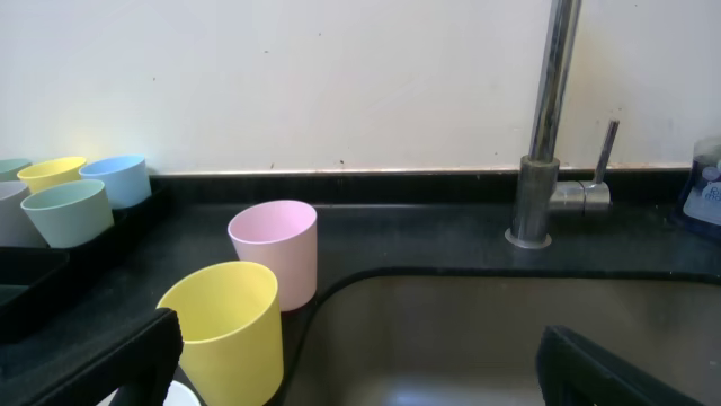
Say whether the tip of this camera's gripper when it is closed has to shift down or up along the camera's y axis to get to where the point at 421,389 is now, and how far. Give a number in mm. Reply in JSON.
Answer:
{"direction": "down", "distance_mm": 121}

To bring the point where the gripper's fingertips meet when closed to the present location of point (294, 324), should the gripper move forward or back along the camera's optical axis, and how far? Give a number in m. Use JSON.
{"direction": "forward", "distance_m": 0.207}

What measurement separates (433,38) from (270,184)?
26.7 cm

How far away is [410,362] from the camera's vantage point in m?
0.32

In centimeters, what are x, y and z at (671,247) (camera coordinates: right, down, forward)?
(30.5, 4.0, 35.7)

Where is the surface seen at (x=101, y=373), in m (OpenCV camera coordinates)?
(-0.049, 0.031, 0.068)

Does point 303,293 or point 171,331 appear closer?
point 171,331

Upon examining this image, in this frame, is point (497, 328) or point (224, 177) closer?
point (497, 328)

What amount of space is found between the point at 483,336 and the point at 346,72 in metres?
0.32

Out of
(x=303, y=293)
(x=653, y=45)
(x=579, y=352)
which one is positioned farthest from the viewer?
(x=653, y=45)

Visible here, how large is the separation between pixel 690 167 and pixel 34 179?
76.3 centimetres

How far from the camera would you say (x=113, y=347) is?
2.96 inches

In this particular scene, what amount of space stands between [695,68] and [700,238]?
18.4 centimetres

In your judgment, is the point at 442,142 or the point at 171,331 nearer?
the point at 171,331

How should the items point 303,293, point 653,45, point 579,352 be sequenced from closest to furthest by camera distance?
point 579,352, point 303,293, point 653,45

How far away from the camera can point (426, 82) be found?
0.43 metres

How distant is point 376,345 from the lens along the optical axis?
33.8 cm

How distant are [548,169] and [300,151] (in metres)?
0.29

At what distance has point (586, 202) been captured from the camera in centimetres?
35.1

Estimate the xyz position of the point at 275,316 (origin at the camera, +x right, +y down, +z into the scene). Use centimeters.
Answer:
(-5.3, 6.8, 22.9)

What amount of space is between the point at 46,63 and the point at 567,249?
0.66m

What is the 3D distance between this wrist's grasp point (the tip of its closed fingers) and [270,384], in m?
0.18

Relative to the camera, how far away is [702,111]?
1.347 ft

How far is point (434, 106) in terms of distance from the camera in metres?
0.44

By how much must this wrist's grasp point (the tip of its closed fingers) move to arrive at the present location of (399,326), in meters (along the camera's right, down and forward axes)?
(0.036, 0.086, 0.255)

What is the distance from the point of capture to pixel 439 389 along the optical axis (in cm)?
29.9

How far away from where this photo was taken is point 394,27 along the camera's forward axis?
0.41 m
